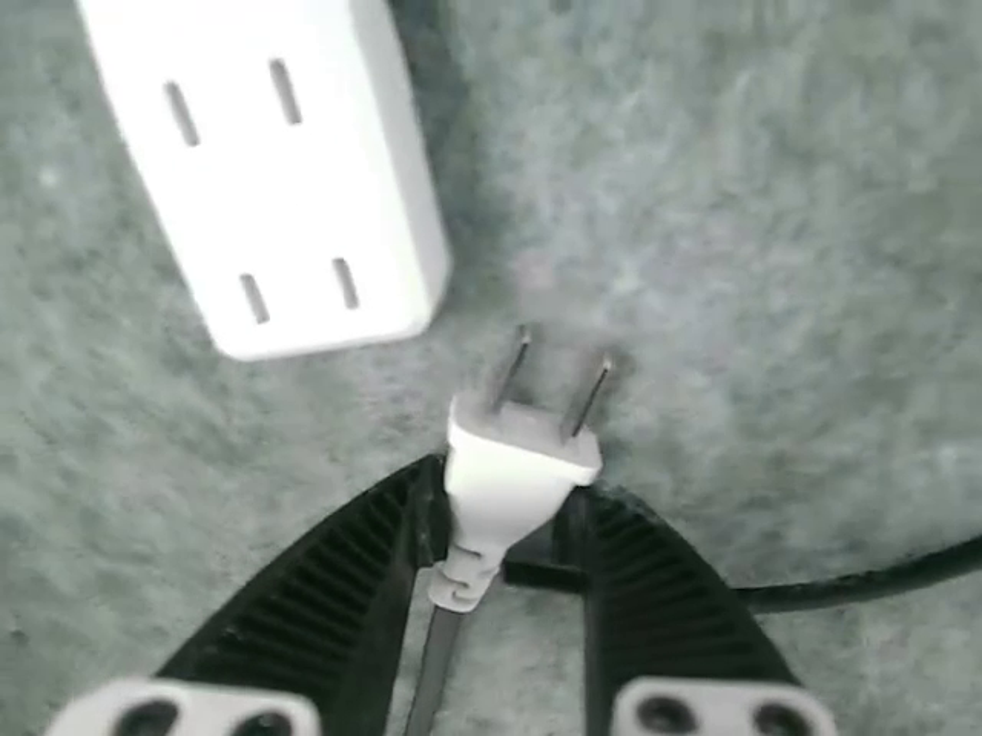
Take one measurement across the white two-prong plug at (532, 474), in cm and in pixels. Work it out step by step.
Physical span ≈ 2.3 cm
Opposite edges: (446, 465), (591, 481)
Span in pixels = √((591 - 446)² + (481 - 465)²) = 146 px
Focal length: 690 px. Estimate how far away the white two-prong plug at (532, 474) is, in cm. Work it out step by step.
Distance from the camera = focal length · physical span / span in pixels = 690 · 2.3 / 146 = 10.9 cm
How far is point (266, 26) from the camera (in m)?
0.072
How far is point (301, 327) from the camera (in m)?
0.088
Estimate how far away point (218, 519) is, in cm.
12.9
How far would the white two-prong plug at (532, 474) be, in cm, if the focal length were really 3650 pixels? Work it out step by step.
Distance from the camera = focal length · physical span / span in pixels = 3650 · 2.3 / 146 = 57.5 cm
